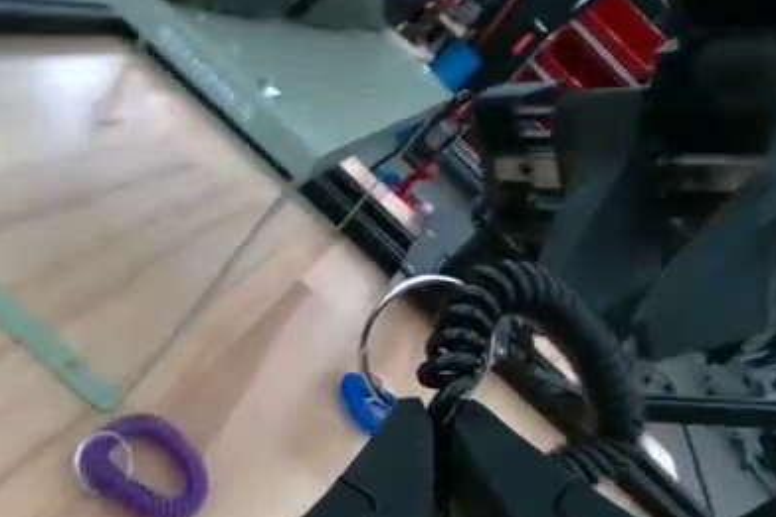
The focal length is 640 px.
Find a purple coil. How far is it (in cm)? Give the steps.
Position in the image: (149, 428)
Edge pixels: (94, 436), (204, 498)
Span in pixels = √((204 - 94)² + (498 - 436)²) = 126 px
Physical span ≈ 5.2 cm
Depth = focal length × physical span / span in pixels = 640 × 5.2 / 126 = 26.4 cm
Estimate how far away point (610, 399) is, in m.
0.13
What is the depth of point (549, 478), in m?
0.07
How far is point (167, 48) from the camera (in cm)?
20.6
